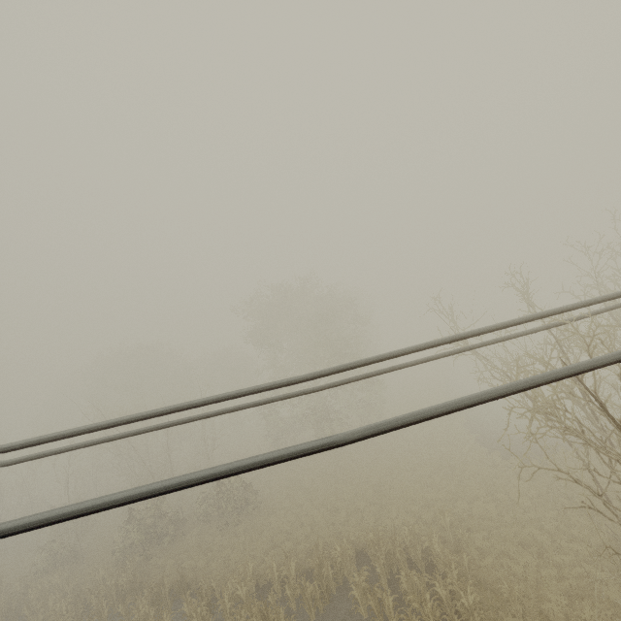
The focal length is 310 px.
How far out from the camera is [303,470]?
28.5m

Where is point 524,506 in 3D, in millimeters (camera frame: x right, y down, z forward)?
(11122, 10164, 16141)

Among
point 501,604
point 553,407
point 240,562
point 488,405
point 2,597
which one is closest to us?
point 553,407

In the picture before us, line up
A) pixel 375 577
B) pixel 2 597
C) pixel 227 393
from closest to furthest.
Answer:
pixel 227 393 < pixel 375 577 < pixel 2 597

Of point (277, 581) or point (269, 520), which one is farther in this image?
point (269, 520)

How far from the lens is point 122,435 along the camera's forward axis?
13.2 ft

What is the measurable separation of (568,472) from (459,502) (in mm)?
15460

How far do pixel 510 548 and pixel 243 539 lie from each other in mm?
15581

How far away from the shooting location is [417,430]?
2995 cm

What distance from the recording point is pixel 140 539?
21297 millimetres

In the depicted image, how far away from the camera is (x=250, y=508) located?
2312 centimetres

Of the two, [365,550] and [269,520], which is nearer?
[365,550]

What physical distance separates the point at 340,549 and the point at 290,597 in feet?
9.64

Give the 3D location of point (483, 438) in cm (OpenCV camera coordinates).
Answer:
(1413, 1041, 2533)

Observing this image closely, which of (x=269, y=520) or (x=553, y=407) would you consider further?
(x=269, y=520)

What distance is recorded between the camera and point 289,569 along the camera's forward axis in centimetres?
1512

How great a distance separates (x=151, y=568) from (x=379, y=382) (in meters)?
22.6

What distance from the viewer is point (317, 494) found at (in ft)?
75.9

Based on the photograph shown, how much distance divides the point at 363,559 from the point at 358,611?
3426mm

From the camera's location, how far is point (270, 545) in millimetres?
18922

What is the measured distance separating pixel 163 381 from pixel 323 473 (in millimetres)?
28619
